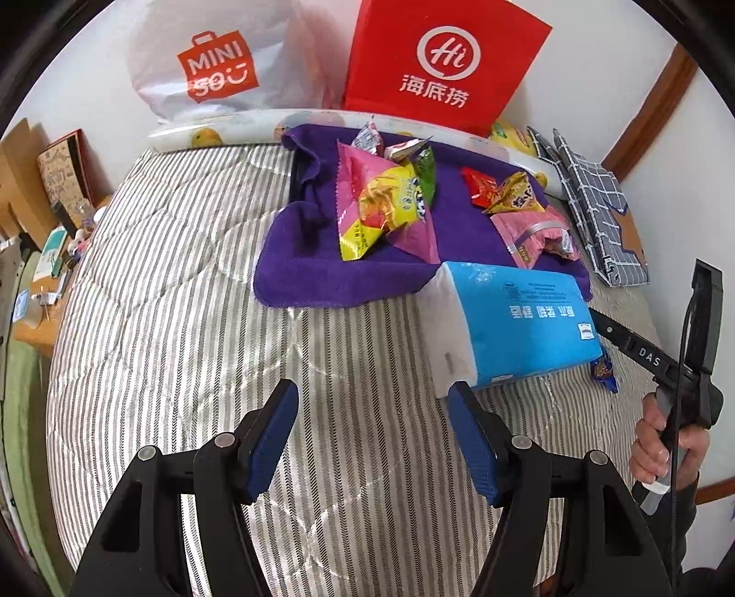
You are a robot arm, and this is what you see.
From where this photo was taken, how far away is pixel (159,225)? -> Maybe 21.0 cm.
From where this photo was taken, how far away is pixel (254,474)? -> Maybe 6.5 cm.
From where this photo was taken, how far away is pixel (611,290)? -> Maybe 33.6 cm.
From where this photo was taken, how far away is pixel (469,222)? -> Maybe 29.2 cm.
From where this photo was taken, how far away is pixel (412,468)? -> Maybe 17.2 cm.
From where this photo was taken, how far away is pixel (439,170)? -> Maybe 32.4 cm.
